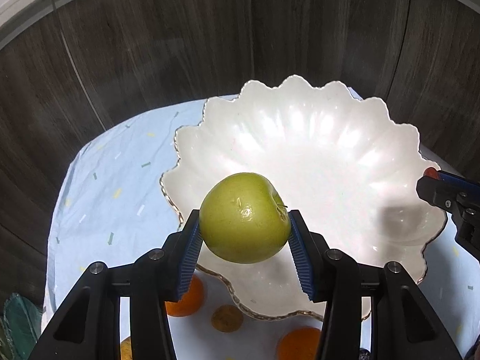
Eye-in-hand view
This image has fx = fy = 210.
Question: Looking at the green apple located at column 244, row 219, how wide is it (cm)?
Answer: 4.2 centimetres

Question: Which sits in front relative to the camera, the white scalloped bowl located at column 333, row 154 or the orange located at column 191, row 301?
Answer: The orange

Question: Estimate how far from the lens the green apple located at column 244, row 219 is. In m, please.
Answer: 0.086 metres

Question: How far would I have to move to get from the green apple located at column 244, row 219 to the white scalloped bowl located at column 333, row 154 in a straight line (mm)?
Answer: 209 millimetres

